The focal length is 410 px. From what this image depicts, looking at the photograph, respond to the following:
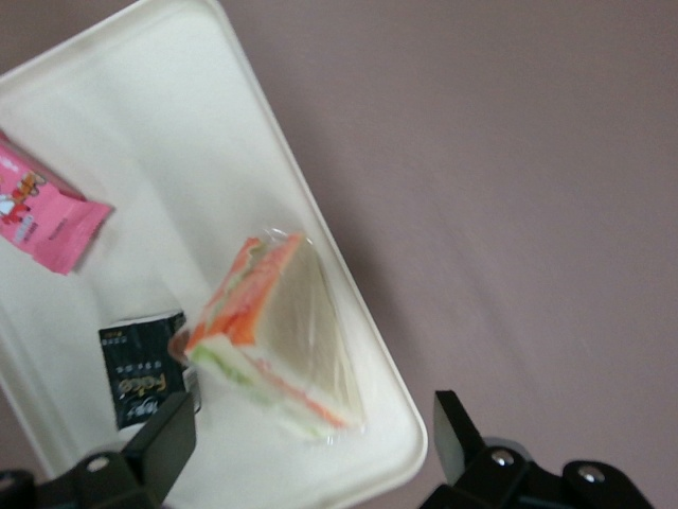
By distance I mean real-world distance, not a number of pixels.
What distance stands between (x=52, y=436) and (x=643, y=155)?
47.7cm

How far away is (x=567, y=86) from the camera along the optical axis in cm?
27.9

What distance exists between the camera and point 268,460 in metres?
0.30

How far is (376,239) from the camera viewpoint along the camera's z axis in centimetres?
29.1

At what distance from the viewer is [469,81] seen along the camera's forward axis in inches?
11.08

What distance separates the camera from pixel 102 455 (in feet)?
0.32

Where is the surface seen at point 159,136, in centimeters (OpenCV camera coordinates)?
(-13.2, -8.5, 29.2)

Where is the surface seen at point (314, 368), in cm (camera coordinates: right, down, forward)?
(-1.7, 6.5, 23.4)

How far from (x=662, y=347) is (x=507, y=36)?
0.24 meters

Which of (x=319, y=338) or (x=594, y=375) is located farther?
(x=594, y=375)

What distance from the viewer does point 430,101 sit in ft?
0.93

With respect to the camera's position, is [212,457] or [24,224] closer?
[24,224]

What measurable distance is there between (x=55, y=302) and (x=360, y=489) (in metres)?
0.27

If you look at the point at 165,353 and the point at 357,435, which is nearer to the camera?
the point at 165,353

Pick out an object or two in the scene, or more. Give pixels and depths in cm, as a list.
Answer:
- tray (137, 128): 29.2 cm
- small black carton (141, 367): 27.3 cm
- sandwich (278, 337): 20.3 cm

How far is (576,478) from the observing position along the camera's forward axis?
8.8cm

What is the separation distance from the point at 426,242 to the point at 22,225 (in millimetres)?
267

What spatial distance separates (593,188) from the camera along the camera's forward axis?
0.926ft
